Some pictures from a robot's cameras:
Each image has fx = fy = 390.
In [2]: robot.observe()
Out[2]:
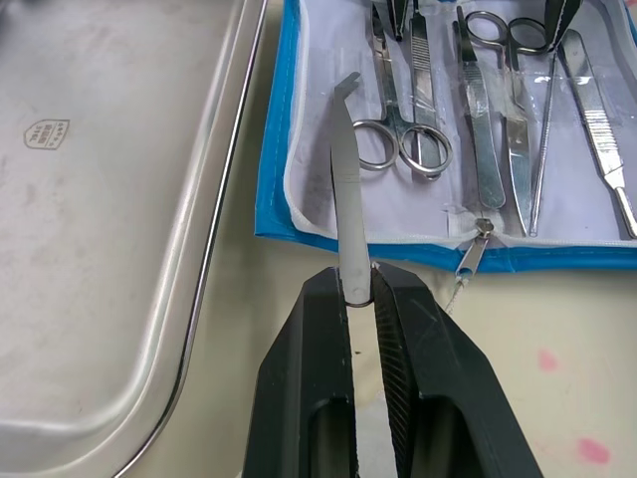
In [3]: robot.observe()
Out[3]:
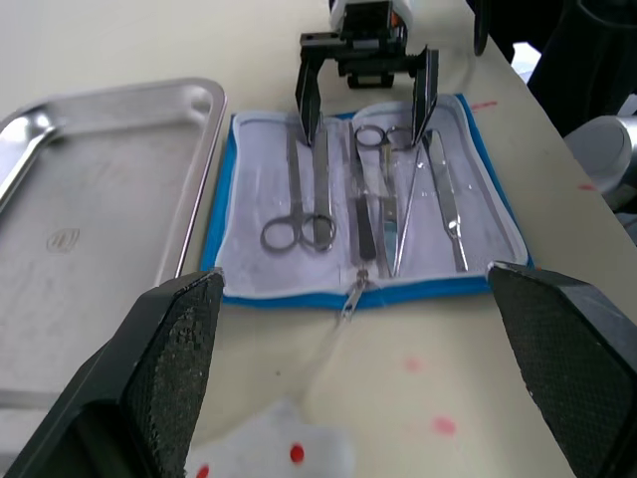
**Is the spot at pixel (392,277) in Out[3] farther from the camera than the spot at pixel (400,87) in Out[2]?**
yep

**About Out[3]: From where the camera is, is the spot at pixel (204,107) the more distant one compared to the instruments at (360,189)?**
yep

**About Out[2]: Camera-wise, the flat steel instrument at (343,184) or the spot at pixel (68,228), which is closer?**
the flat steel instrument at (343,184)

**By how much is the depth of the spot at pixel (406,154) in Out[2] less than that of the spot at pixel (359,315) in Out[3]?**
6.8 cm

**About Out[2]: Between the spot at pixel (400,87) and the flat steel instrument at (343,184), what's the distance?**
8.4 cm

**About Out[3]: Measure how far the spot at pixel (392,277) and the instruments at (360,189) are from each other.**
7.0 cm

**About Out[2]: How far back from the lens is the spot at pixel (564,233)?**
14.1 cm

